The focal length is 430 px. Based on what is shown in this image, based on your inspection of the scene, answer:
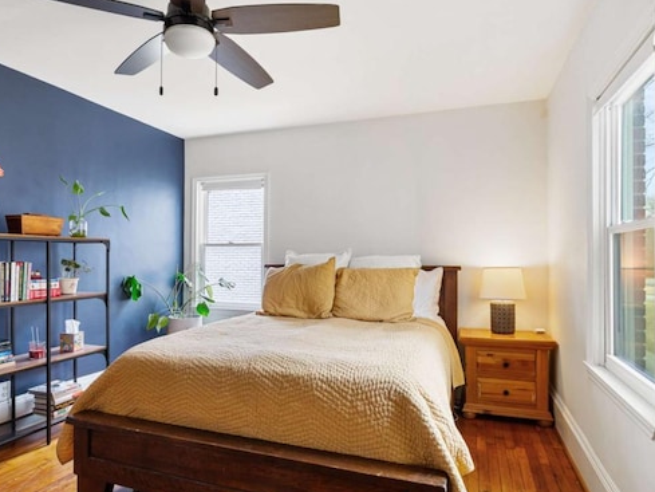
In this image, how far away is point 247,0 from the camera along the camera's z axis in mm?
2169

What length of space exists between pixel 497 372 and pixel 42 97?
3820 millimetres

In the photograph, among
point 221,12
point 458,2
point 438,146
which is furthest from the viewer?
point 438,146

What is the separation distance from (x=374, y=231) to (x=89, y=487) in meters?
2.82

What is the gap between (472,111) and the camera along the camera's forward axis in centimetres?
371

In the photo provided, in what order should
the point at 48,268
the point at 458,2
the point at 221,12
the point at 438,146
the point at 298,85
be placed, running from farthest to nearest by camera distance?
the point at 438,146
the point at 298,85
the point at 48,268
the point at 458,2
the point at 221,12

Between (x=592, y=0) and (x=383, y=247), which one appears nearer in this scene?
(x=592, y=0)

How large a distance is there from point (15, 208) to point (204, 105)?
1608mm

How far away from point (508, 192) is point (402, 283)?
1.26m

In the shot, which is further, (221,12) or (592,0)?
(592,0)

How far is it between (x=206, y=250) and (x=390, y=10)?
3087 mm

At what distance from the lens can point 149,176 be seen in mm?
4116

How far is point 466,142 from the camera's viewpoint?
3.72 meters

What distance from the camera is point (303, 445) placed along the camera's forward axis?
1647 mm

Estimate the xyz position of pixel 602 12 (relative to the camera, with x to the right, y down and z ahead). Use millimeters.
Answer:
(1292, -1098, 2156)

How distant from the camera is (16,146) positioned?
2.87m

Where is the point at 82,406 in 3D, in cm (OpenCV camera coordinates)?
(-117, 76, 197)

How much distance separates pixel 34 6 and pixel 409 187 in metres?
2.86

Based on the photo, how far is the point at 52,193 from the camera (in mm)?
3129

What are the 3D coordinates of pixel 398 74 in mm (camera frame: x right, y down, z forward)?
(481, -1173, 3037)

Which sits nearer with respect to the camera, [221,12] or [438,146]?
[221,12]

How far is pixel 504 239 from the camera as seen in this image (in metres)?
3.59

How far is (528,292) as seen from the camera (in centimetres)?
351
